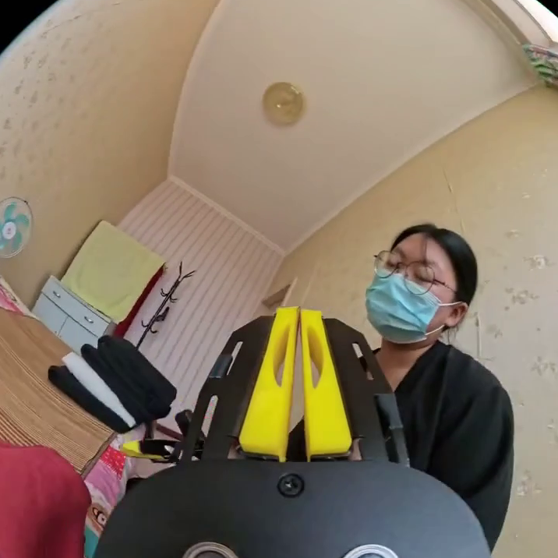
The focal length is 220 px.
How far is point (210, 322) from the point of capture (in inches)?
133.82

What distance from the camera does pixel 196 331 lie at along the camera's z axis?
127.78 inches

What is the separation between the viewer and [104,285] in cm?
253.3

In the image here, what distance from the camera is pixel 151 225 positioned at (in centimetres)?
352.0

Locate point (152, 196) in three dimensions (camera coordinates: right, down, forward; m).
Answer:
(-2.397, -1.613, 3.708)

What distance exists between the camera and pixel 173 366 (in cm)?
288.1

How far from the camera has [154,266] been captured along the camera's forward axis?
2.930 metres

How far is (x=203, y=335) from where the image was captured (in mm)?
3273

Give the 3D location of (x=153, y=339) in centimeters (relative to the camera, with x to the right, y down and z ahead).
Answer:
(-188.1, 82.6, 290.2)

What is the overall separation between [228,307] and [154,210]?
7.419ft

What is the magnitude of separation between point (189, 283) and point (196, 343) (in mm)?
980

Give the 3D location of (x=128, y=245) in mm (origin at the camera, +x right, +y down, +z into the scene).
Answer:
(-2213, -567, 2853)

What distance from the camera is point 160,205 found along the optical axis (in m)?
3.726

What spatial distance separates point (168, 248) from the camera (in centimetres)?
352.8
